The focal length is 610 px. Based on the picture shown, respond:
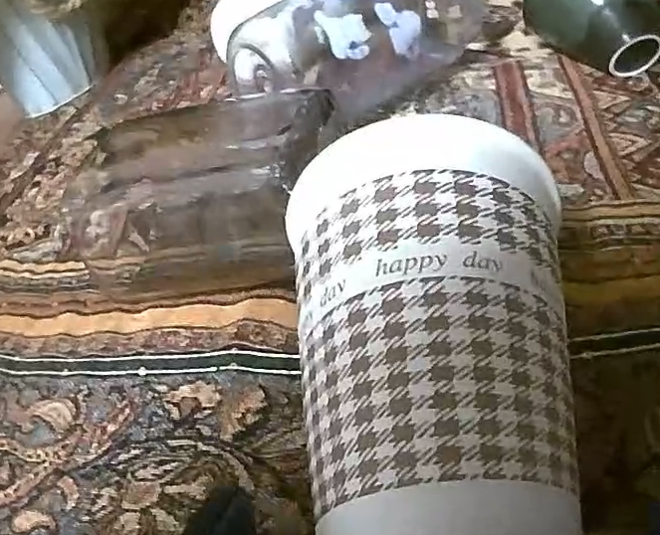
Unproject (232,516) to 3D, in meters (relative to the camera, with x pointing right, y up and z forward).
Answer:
(-0.018, -0.043, 0.101)

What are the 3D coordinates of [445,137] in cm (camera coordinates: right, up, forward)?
(2.5, 2.9, 13.3)

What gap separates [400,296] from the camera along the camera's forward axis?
0.112m

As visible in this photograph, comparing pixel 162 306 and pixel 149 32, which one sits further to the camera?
pixel 149 32

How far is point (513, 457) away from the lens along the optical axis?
0.093 metres

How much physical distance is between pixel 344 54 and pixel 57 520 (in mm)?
207

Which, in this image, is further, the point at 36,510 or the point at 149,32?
the point at 149,32

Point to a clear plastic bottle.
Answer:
(356, 30)

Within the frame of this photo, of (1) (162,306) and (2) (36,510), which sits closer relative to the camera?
(2) (36,510)

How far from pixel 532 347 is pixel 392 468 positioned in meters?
0.035

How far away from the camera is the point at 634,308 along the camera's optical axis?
16.5cm

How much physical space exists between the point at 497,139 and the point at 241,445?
0.109 metres

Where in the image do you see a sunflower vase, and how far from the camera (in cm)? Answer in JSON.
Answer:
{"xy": [28, 5], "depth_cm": 41.9}

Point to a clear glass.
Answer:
(197, 174)

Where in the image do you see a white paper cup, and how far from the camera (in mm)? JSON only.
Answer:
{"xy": [436, 353], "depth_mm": 104}

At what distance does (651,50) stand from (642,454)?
0.222 metres

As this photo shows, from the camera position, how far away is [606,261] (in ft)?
0.598

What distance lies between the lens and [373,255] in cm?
12.0

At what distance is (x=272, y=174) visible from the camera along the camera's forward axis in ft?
0.597

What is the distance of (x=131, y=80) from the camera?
0.473m

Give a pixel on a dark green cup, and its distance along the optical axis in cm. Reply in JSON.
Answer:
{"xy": [592, 5], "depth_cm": 25.5}

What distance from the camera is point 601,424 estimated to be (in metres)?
0.141
